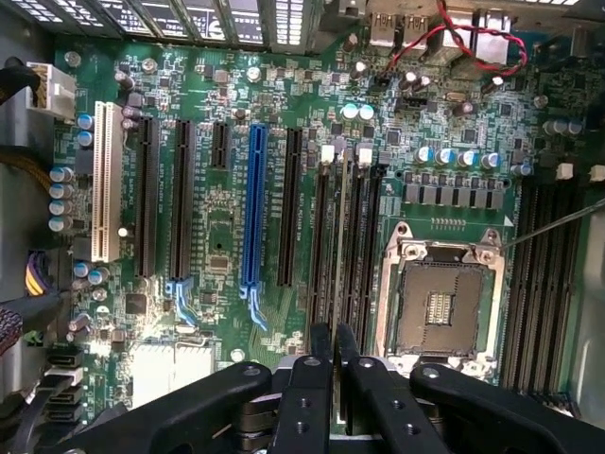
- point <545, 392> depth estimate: 236 millimeters
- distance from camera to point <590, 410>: 224 millimeters
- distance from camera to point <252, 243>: 212 millimeters
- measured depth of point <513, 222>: 228 millimeters
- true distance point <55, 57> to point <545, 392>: 358 millimeters
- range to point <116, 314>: 221 millimeters
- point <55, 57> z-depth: 206 millimeters
